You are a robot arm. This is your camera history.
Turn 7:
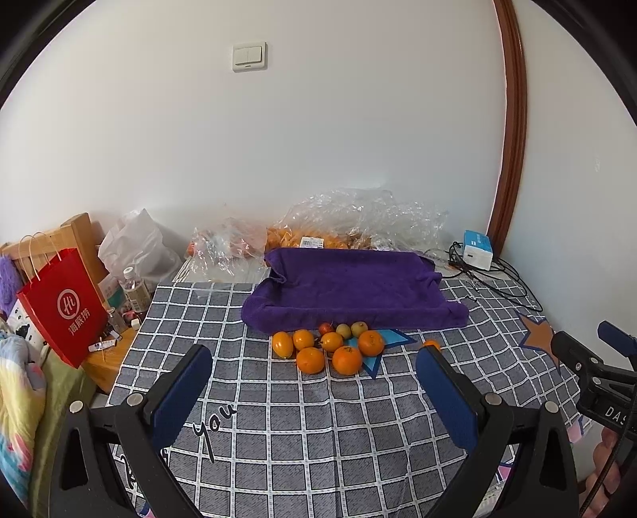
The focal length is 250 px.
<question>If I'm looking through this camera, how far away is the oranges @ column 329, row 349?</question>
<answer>approximately 349 millimetres</answer>
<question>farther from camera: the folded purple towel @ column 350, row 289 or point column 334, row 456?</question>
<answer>the folded purple towel @ column 350, row 289</answer>
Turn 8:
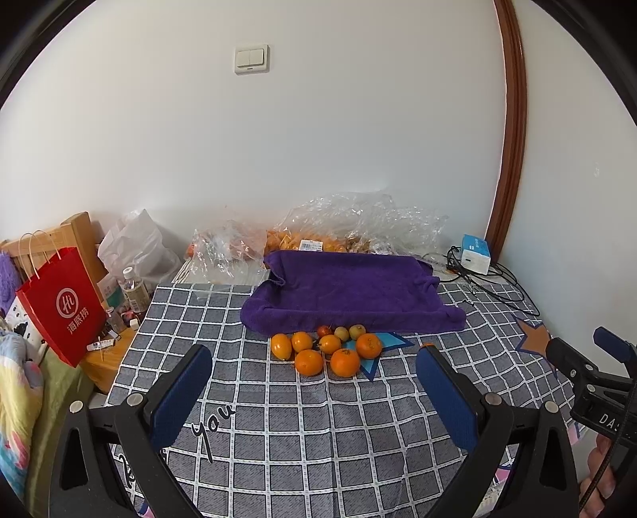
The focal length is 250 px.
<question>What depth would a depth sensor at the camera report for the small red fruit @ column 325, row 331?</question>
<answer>approximately 381 millimetres</answer>
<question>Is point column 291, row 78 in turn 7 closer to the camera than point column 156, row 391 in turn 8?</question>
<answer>no</answer>
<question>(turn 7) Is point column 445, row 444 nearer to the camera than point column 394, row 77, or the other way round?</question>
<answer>point column 445, row 444</answer>
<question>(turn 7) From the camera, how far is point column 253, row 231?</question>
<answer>approximately 566 millimetres</answer>
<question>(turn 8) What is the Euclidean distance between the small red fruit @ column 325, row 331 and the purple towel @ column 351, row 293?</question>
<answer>approximately 130 millimetres</answer>
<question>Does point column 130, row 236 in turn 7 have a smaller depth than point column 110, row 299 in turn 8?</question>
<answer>yes</answer>
